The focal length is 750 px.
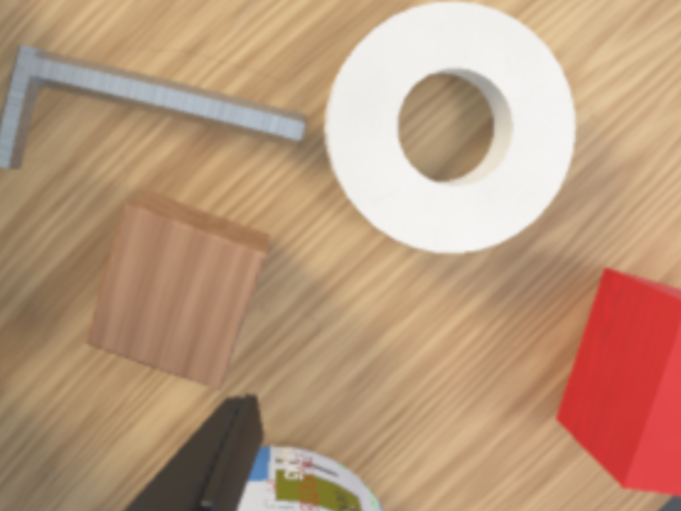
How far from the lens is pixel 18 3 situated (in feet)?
0.654

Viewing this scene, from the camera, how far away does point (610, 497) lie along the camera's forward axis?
239 mm

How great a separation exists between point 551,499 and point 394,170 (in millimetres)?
126

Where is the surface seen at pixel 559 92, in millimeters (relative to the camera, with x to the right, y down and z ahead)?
(59, -45, 196)

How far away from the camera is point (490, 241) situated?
20.1cm

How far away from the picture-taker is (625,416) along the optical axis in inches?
7.43

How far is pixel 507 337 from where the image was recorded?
0.742 ft

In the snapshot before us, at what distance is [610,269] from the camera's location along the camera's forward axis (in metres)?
0.222

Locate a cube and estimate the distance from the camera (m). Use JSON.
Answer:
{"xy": [178, 288], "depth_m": 0.179}

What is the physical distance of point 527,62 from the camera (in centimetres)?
19.4

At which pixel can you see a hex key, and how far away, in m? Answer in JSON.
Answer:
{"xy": [129, 94], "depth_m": 0.198}

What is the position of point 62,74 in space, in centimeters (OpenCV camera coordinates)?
(-7.8, -4.9, 19.6)

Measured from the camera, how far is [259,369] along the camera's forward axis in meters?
0.222
